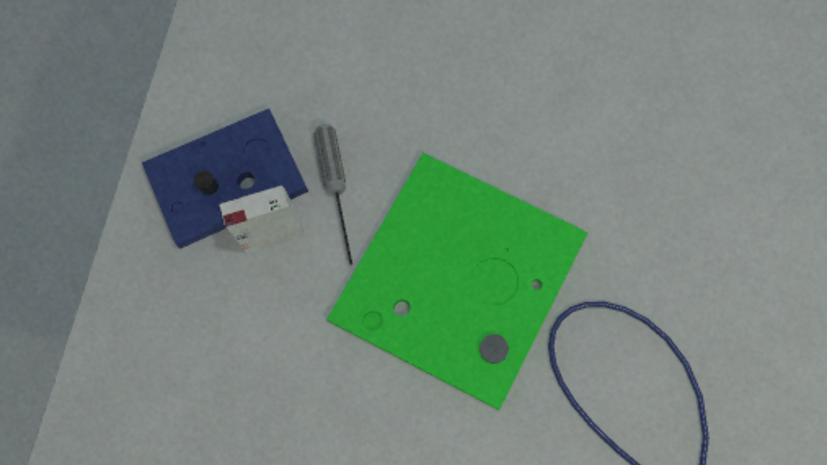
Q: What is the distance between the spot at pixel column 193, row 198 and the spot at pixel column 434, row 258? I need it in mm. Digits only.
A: 251
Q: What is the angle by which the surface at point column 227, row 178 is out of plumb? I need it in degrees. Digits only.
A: 89
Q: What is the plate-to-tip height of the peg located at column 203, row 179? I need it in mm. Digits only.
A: 20
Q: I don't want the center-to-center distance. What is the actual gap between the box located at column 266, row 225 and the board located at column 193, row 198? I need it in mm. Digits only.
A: 12
